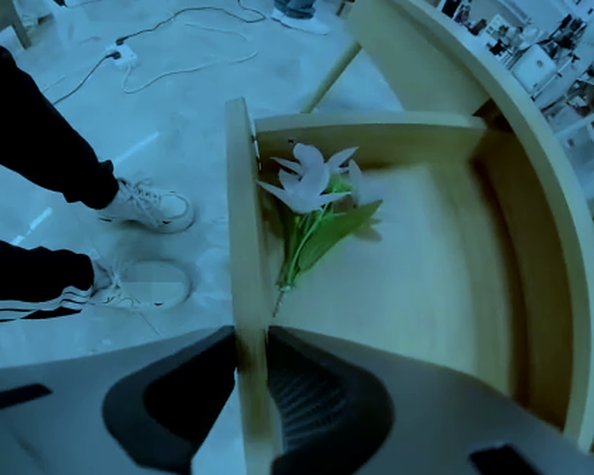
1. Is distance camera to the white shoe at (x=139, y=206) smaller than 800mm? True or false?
True
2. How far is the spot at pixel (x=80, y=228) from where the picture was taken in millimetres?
Roughly 345mm from the viewpoint.
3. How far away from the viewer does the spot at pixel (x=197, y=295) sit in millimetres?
416mm.
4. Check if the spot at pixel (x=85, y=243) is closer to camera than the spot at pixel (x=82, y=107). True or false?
True
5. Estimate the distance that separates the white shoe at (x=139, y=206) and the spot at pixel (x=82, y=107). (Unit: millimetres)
I get 546mm.
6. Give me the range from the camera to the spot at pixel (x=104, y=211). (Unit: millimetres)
Roughly 319mm.
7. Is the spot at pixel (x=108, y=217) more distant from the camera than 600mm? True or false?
False
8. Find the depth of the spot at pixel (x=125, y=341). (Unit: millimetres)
The spot at pixel (x=125, y=341) sits about 336mm away.
